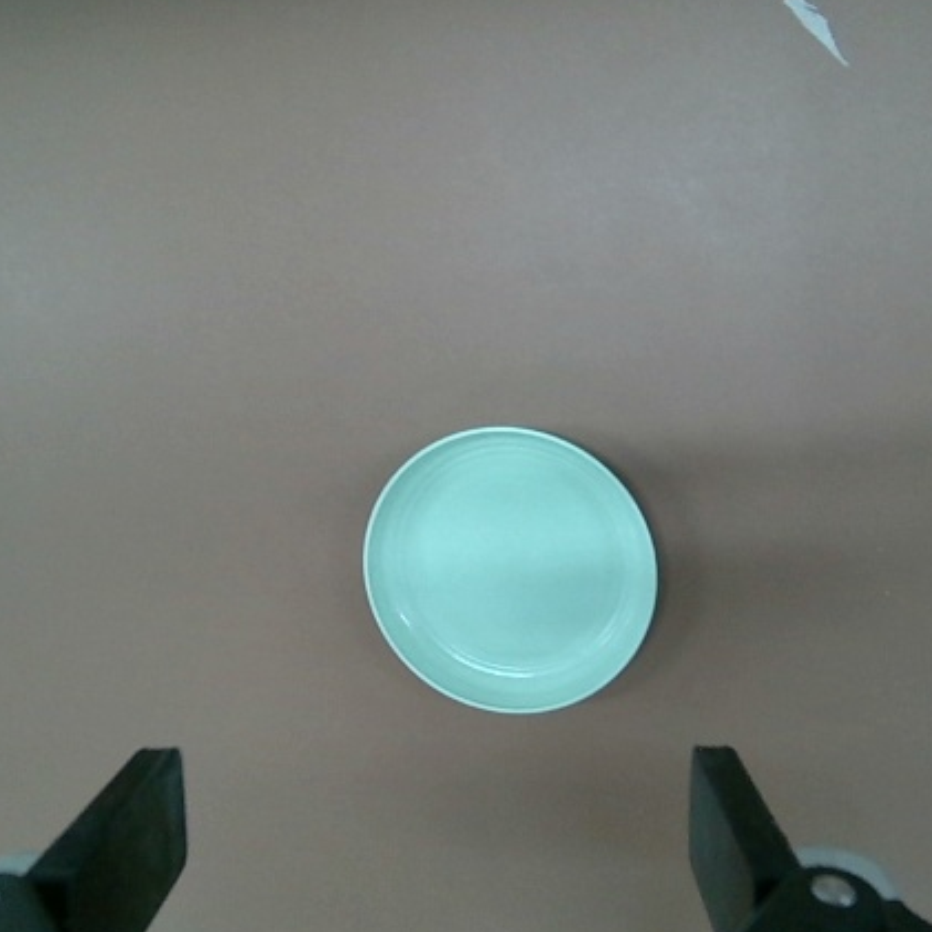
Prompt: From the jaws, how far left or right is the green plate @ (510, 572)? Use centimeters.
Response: right 2.1

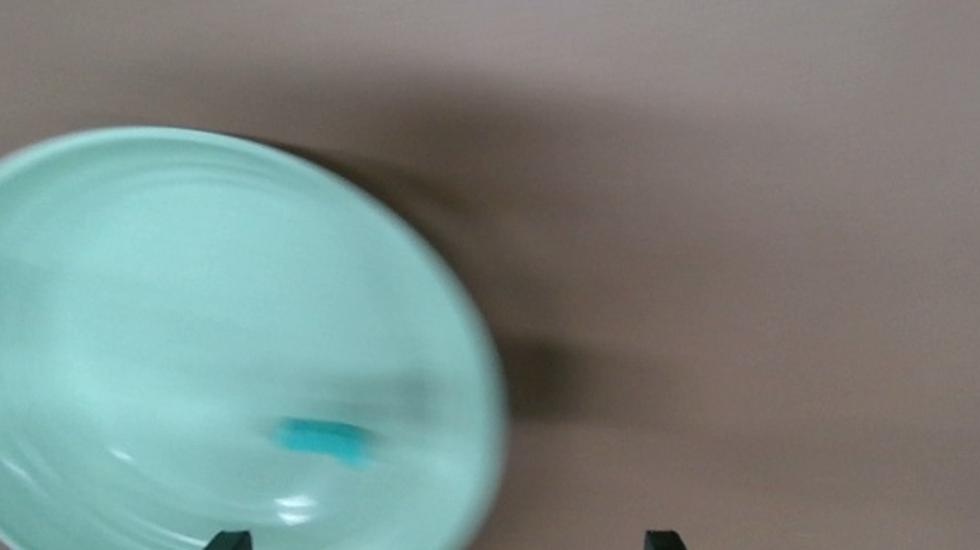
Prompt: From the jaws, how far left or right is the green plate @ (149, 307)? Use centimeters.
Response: left 10.9

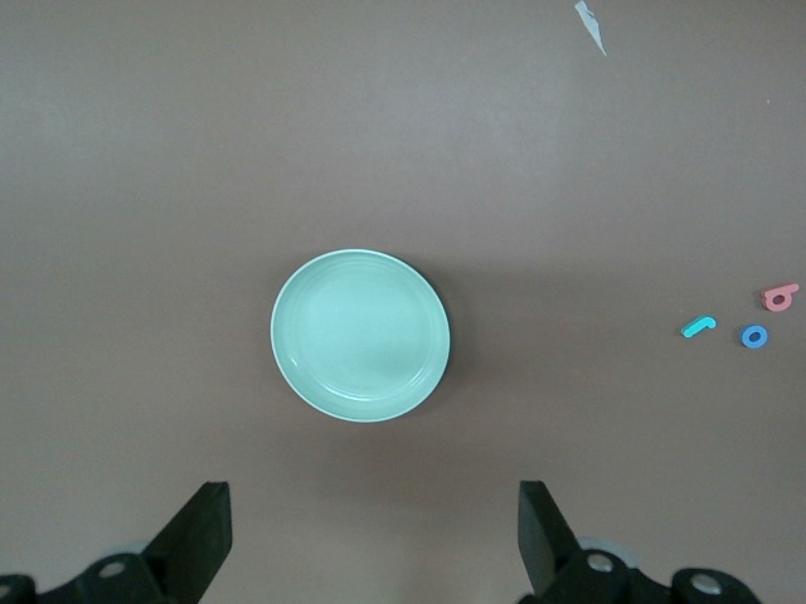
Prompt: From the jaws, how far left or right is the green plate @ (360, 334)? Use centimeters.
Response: left 4.3

